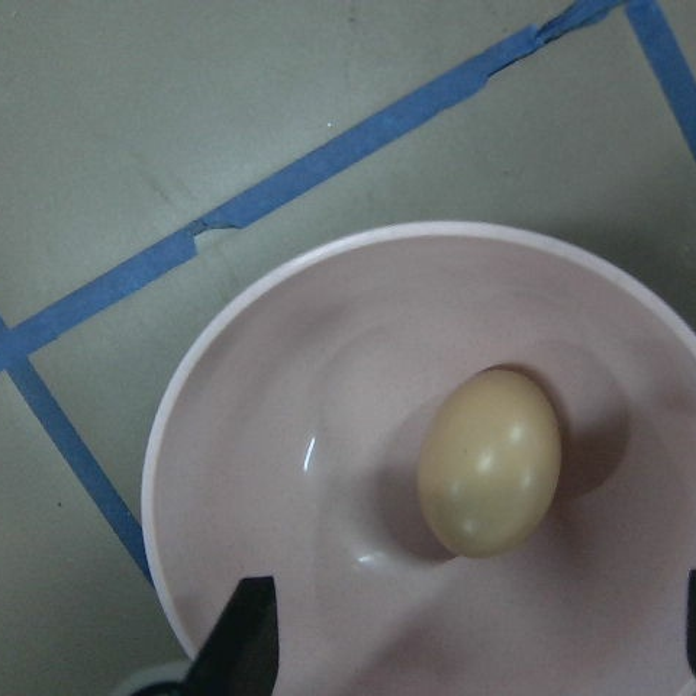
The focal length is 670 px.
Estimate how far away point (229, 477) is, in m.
0.195
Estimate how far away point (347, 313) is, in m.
0.200
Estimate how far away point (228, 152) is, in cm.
21.4
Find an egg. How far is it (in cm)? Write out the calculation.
Position in the image: (493, 442)
Endpoints: (467, 555), (513, 371)
Apparent span = √((513 - 467)² + (555 - 371)²) = 190 px
Real span ≈ 5.7 cm
Depth = focal length × real span / apparent span = 670 × 5.7 / 190 = 20.1 cm
